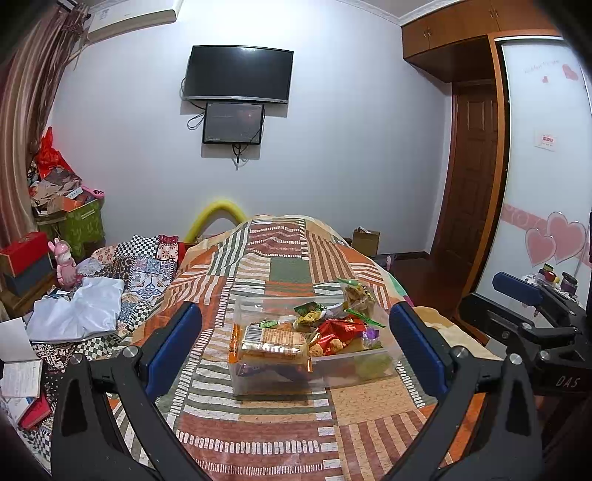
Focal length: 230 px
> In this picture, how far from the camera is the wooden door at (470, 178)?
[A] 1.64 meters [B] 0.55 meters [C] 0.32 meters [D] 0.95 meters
A
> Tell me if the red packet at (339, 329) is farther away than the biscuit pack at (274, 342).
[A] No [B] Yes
B
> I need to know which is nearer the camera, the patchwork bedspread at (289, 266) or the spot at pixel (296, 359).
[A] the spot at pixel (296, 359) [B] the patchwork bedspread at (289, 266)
A
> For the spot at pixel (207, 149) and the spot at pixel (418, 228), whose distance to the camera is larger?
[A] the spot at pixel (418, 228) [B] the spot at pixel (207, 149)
A
